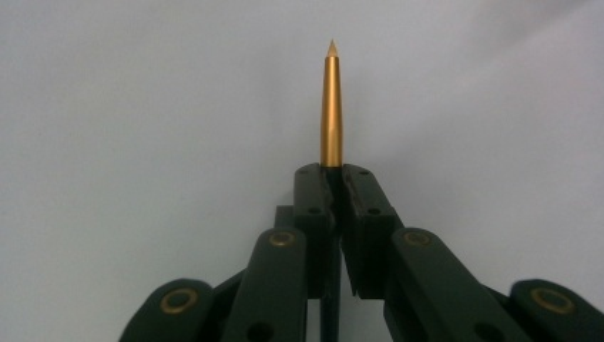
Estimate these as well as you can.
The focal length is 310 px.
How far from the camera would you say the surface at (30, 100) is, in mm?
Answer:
Around 121mm.
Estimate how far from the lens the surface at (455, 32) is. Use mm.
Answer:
135mm from the camera.
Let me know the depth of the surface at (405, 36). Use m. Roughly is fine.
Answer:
Close to 0.13m.
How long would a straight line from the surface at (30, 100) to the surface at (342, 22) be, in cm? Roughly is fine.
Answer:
I'd say 13cm.
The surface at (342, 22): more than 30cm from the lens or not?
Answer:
No.
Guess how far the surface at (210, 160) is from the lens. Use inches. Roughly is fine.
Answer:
Around 5in.
